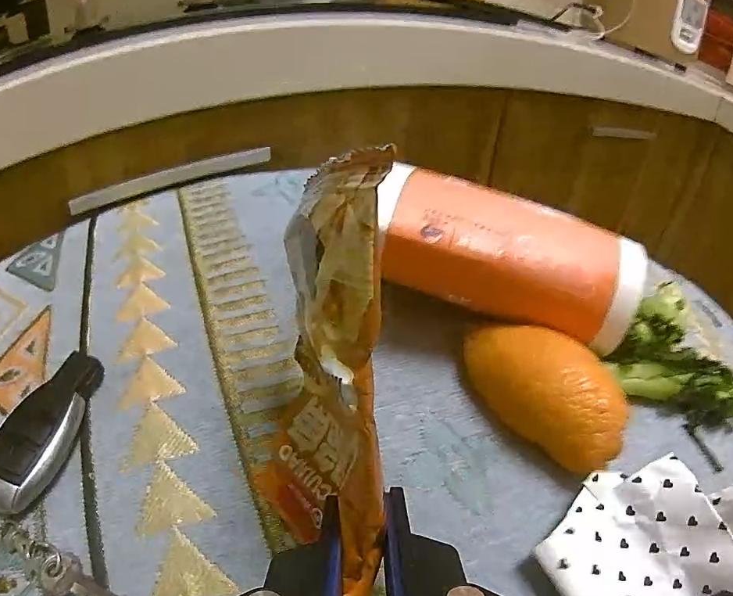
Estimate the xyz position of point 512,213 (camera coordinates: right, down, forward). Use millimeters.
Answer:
(53, -33, 172)

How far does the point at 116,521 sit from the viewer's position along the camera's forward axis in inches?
5.22

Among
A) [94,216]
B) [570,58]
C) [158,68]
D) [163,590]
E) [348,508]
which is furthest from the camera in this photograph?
[570,58]

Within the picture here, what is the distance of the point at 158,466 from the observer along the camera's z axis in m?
0.15

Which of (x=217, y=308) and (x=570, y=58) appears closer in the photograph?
(x=217, y=308)

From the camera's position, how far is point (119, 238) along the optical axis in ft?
0.85

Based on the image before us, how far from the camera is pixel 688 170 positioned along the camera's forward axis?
2.088 ft

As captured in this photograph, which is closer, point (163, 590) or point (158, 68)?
point (163, 590)

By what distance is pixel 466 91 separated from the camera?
15.12 inches

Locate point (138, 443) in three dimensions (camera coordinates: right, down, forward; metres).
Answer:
(-0.084, 0.050, 0.157)

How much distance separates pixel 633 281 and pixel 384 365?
4.11 inches

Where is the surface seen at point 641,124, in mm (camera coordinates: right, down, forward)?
(345, -239, 519)

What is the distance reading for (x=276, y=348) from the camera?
19.5 centimetres

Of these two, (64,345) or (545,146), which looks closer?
(64,345)

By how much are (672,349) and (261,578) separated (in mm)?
188

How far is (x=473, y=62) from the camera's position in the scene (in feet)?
1.16

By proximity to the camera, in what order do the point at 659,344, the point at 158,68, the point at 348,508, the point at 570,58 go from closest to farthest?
the point at 348,508 < the point at 659,344 < the point at 158,68 < the point at 570,58

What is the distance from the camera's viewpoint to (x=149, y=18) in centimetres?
33.4

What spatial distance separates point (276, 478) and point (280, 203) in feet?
0.62

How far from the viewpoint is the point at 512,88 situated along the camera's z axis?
40.3cm

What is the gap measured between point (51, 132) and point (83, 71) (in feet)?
0.14

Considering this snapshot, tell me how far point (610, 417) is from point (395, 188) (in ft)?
0.35

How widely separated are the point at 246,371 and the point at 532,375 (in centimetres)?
10.8
